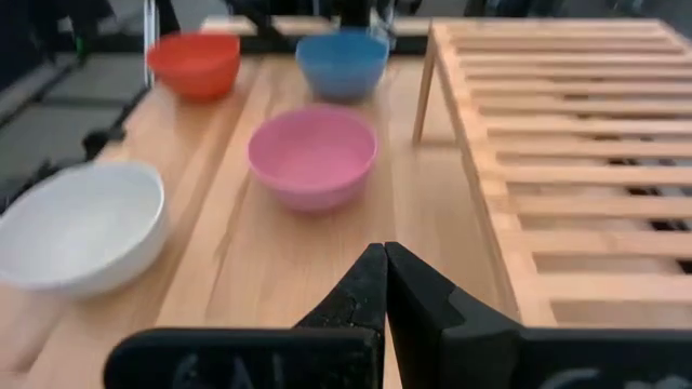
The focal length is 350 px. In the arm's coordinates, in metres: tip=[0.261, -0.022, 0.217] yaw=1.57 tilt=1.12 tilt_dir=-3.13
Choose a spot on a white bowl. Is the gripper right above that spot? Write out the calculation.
White bowl: at (82, 227)
Where the gripper would land: below the picture
Offset right in the picture ≈ -0.305 m
Offset up in the picture ≈ 0.173 m
Picture right, in the arm's axes = (cos(yaw), sin(yaw)) = (cos(1.57), sin(1.57)) = (0.001, 1.000)
Picture up, in the arm's axes = (-sin(yaw), cos(yaw)) = (-1.000, 0.001)
Move = offset right * picture right + offset up * picture up = -0.305 * (0.001, 1.000) + 0.173 * (-1.000, 0.001) = (-0.173, -0.305) m
New position = tip + move = (0.261, -0.022) + (-0.173, -0.305) = (0.088, -0.327) m
Length of the move = sqrt((-0.173)^2 + (-0.305)^2) = 0.351 m
Lined up (within 0.02 m)? 0.351 >= 0.02, so no
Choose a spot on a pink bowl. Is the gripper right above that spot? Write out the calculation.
Pink bowl: at (314, 146)
Where the gripper would land: below the picture
Offset right in the picture ≈ -0.059 m
Offset up in the picture ≈ 0.307 m
Picture right, in the arm's axes = (cos(yaw), sin(yaw)) = (cos(1.57), sin(1.57)) = (0.001, 1.000)
Picture up, in the arm's axes = (-sin(yaw), cos(yaw)) = (-1.000, 0.001)
Move = offset right * picture right + offset up * picture up = -0.059 * (0.001, 1.000) + 0.307 * (-1.000, 0.001) = (-0.307, -0.059) m
New position = tip + move = (0.261, -0.022) + (-0.307, -0.059) = (-0.046, -0.081) m
Length of the move = sqrt((-0.307)^2 + (-0.059)^2) = 0.313 m
Lined up (within 0.02 m)? 0.313 >= 0.02, so no
